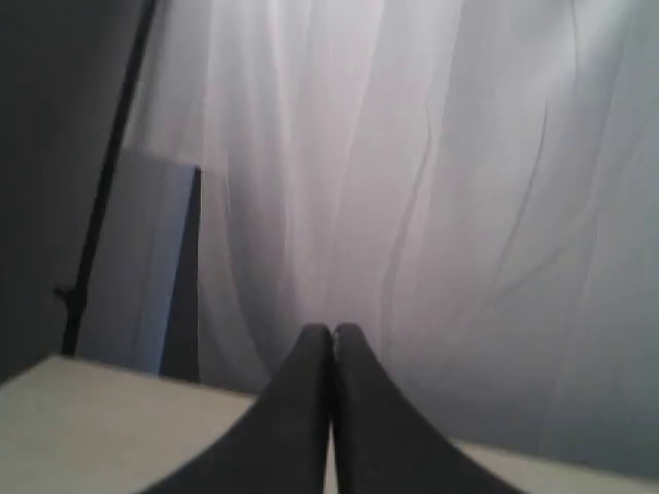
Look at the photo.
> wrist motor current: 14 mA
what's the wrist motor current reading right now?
14 mA
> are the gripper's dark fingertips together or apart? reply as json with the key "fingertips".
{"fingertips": "together"}
> How far does the camera sit from the spot at pixel column 101, row 156? Measure in mm. No need to be exact. Answer in JSON.
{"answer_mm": 951}
> The spot at pixel column 262, row 417 is it farther from camera than the spot at pixel column 346, row 110? Answer in JSON.
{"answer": false}
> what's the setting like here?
it's a dim spot with a bare, pale tabletop in front of a hanging whitish sheet.
> Tell me the distance from the viewpoint to the dark pole at column 104, row 185. Measure in mm. No need to be exact. Answer in JSON.
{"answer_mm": 832}
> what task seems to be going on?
no clear task is going on, since nothing is being held or worked on.
